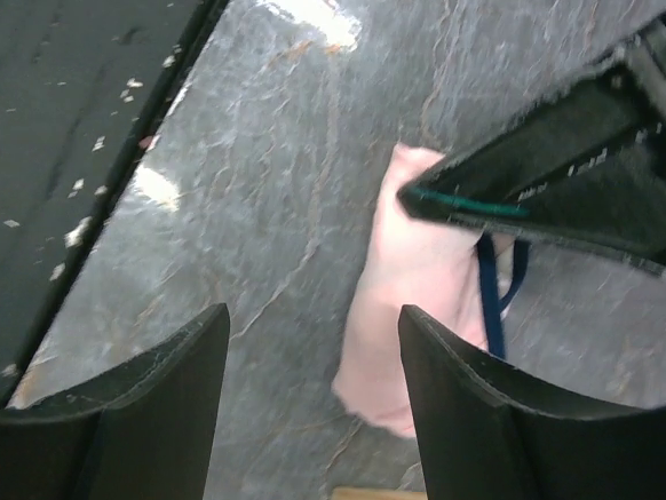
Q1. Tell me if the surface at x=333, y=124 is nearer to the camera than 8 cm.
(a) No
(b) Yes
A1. a

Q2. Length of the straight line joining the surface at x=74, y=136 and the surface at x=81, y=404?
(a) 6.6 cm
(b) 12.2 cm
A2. b

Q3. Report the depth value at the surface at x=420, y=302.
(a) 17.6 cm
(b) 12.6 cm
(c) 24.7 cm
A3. a

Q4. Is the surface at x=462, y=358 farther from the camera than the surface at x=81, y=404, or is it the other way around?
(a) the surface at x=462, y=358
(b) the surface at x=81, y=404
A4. a

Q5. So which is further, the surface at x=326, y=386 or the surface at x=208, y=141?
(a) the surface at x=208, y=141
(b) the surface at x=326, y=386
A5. b

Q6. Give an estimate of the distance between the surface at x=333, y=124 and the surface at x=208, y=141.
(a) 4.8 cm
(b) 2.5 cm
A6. a

